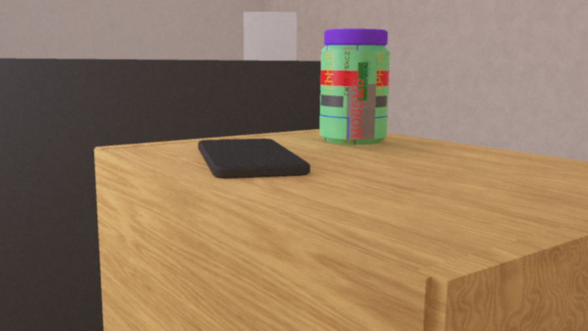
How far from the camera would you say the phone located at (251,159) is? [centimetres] 42.7 cm
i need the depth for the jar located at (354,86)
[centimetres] 54.7 cm
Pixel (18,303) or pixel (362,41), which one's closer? pixel (362,41)
